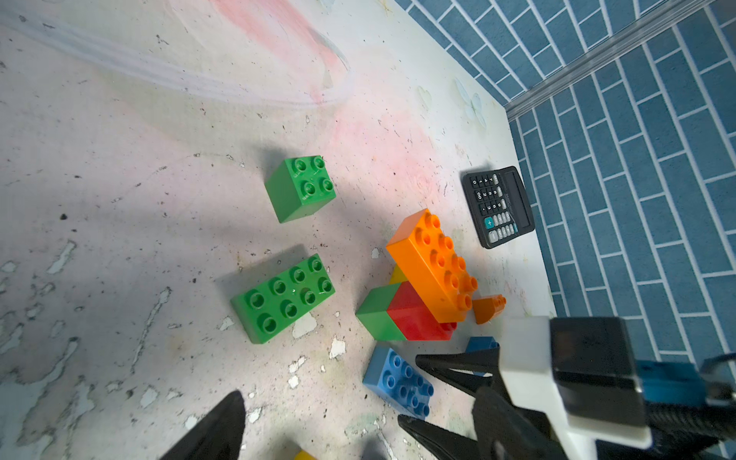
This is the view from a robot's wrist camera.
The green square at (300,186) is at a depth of 17.5 cm.
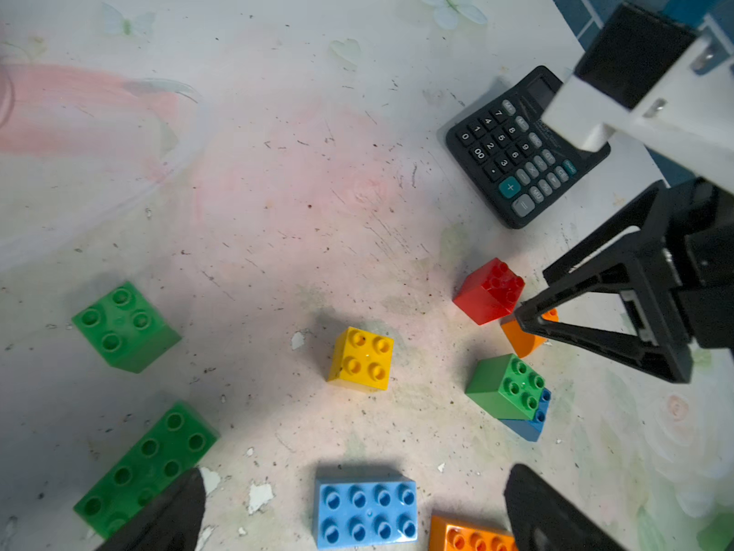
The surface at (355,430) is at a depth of 21.1 cm.
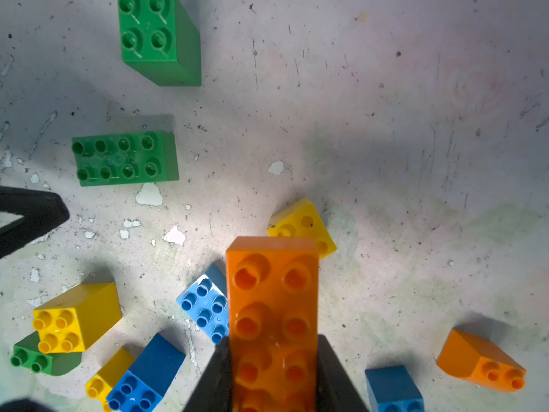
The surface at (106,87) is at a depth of 17.2 cm.
